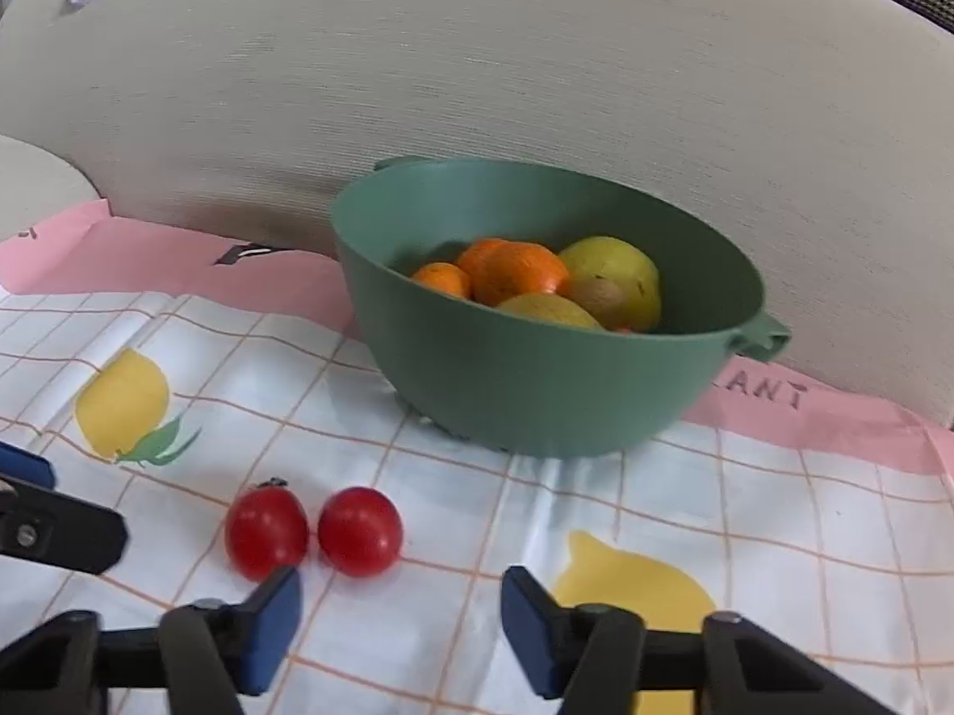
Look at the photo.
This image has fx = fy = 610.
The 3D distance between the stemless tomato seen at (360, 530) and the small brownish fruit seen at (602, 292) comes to 14.7cm.
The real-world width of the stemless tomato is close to 3.0cm.
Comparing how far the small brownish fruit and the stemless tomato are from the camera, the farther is the small brownish fruit.
